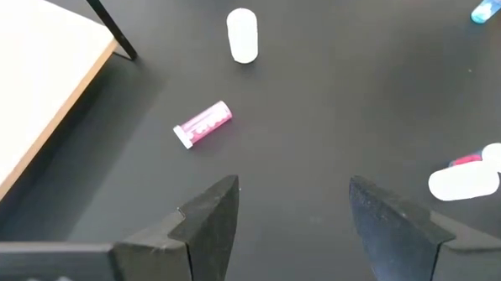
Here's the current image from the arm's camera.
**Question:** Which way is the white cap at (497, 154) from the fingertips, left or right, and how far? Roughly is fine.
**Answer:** The off-center distance of the white cap at (497, 154) from the gripper centerline is 20 cm right.

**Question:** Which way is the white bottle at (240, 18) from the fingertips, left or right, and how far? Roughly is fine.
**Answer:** The off-center distance of the white bottle at (240, 18) from the gripper centerline is 4 cm left.

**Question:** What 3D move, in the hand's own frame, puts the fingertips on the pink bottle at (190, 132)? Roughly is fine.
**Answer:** Using the gripper's own axes, the move from the fingertips to the pink bottle at (190, 132) is 10 cm left, 4 cm down and 18 cm forward.

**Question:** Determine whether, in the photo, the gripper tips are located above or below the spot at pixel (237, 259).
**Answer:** In the photo, the gripper tips are above the spot at pixel (237, 259).

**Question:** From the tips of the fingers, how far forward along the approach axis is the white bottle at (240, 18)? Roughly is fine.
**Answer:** The remaining forward travel before the fingers are even with the white bottle at (240, 18) is 22 cm.

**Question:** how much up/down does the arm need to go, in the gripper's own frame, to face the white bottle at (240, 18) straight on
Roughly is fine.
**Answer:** In the eye-in-hand camera, the up/down gap between the gripper's aim and the white bottle at (240, 18) is 8 cm up.

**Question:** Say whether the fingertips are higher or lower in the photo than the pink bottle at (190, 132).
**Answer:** The fingertips are lower in the photo.

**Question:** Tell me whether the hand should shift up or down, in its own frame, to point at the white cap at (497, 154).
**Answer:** For pointing at the white cap at (497, 154), the required vertical shift in gripper coordinates is down.

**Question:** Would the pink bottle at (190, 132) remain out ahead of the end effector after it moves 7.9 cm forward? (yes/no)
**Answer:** yes

